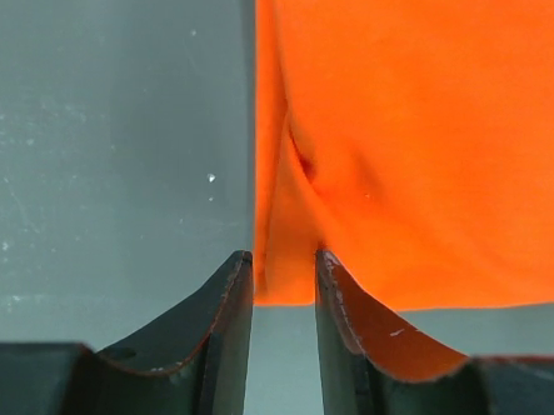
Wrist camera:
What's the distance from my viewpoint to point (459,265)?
15.9 cm.
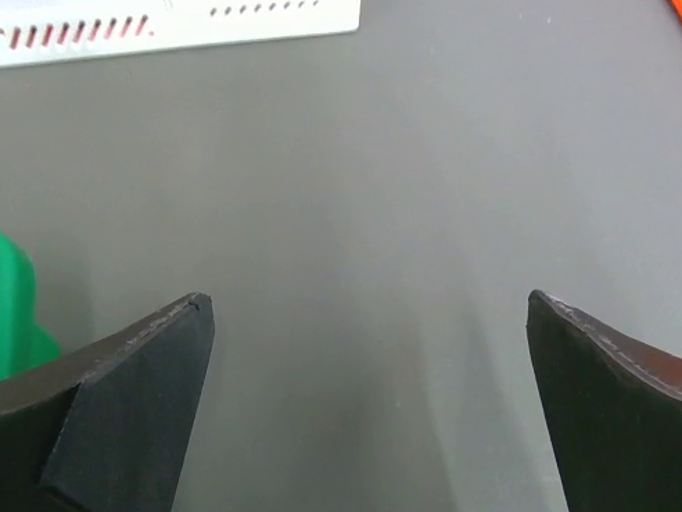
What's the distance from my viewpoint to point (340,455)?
18.0 cm.
